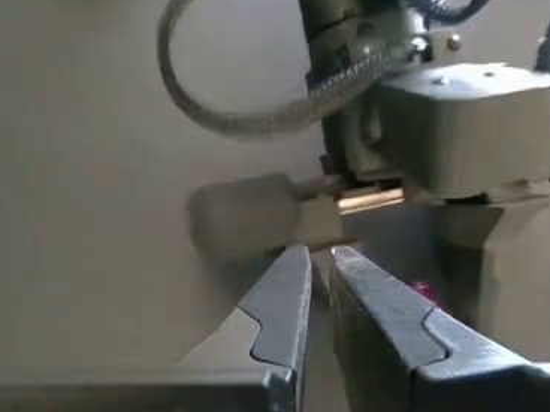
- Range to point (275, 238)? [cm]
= 18.7
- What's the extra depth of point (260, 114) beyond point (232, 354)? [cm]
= 22.8
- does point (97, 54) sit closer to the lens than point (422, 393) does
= No.
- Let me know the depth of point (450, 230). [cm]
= 24.5
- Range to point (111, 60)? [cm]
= 29.8
